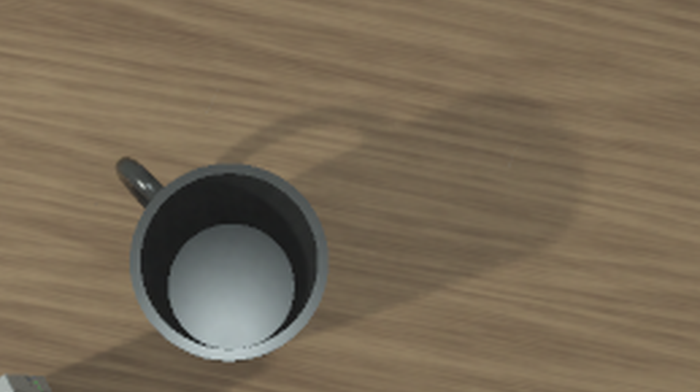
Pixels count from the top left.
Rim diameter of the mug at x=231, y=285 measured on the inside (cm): 7.7 cm
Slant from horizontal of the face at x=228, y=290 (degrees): 0 degrees
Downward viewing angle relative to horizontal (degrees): 77 degrees
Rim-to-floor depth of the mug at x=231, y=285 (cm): 10.8 cm
